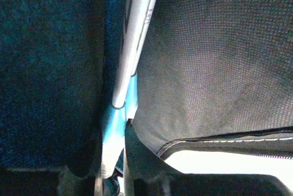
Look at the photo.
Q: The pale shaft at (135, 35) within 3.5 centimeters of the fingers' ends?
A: No.
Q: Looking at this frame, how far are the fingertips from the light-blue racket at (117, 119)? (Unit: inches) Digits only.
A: 1.2
